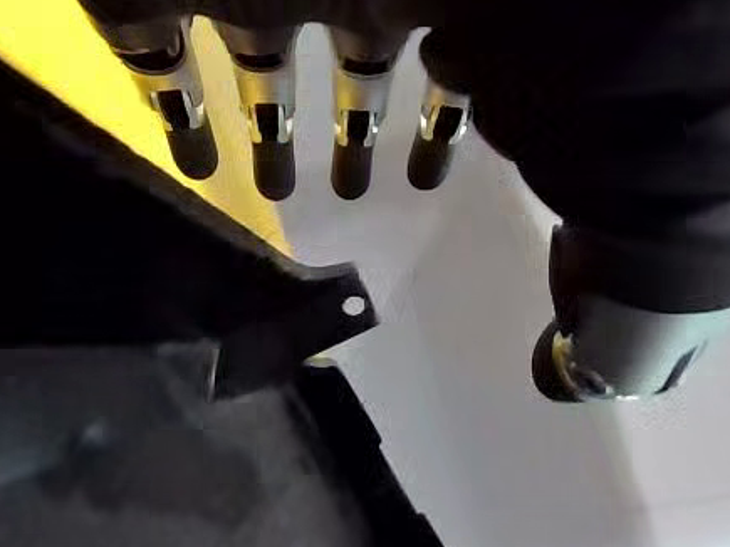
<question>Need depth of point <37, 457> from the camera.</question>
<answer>6.6 centimetres</answer>
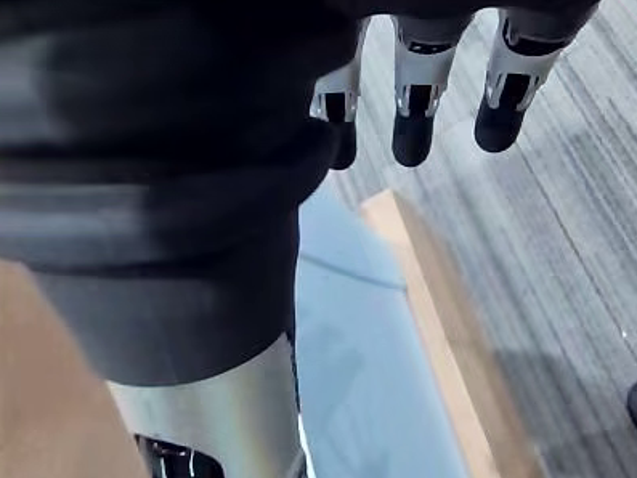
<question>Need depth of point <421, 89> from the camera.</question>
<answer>16.4 centimetres</answer>
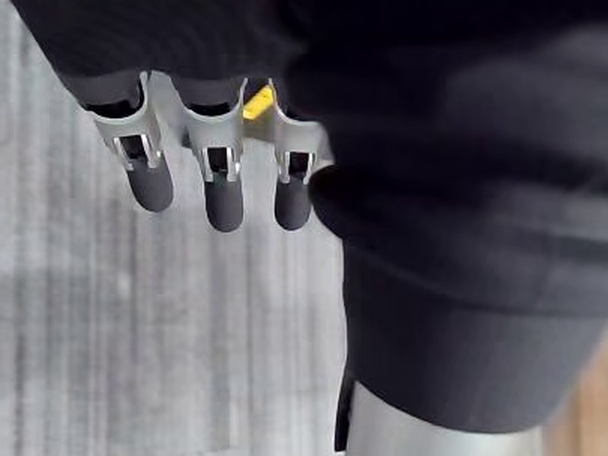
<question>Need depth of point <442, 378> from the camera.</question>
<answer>6.5 centimetres</answer>
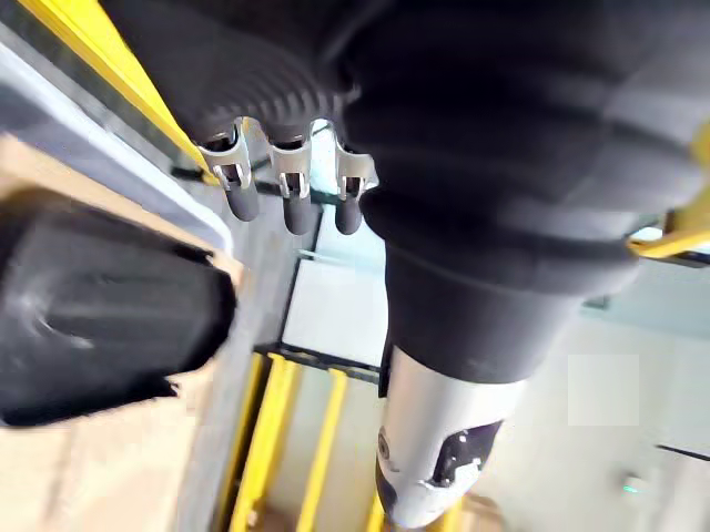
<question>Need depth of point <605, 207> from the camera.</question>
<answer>4.8 centimetres</answer>
